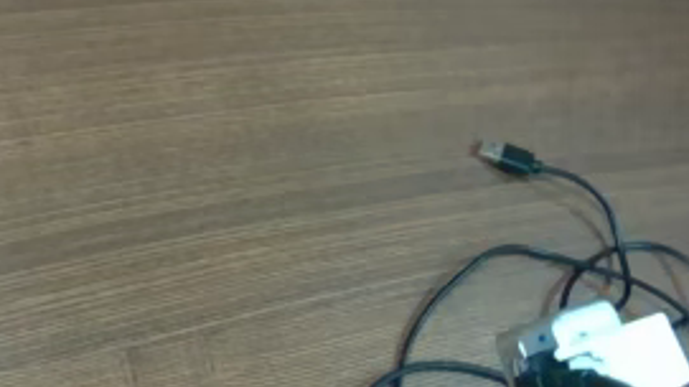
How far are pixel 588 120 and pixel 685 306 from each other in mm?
121

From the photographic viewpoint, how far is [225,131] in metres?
0.421

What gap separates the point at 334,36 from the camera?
48.2 cm

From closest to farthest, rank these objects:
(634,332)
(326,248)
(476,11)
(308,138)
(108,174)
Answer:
(634,332), (108,174), (326,248), (308,138), (476,11)

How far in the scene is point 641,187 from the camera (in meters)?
0.519

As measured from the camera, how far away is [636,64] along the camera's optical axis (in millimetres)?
570

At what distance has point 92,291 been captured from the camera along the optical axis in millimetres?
352

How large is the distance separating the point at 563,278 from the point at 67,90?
276mm

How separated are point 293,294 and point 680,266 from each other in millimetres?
237

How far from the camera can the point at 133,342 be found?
34.8cm

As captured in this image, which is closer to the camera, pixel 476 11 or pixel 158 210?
pixel 158 210

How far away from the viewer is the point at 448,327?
0.417 metres

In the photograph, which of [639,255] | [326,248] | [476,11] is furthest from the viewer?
[476,11]

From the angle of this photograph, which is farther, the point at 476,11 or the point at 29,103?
the point at 476,11

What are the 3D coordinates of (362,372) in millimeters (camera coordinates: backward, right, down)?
(-386, 8, 84)

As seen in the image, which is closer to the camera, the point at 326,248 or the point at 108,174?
the point at 108,174

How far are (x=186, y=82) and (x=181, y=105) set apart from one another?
15 millimetres

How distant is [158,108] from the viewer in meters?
0.413

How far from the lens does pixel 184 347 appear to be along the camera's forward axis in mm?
357

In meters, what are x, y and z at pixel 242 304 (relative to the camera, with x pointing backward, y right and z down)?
(-0.379, -0.048, 0.051)

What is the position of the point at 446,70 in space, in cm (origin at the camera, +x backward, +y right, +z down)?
(-50.3, 5.6, -7.0)

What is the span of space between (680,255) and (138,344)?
317mm

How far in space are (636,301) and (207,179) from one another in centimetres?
24.3
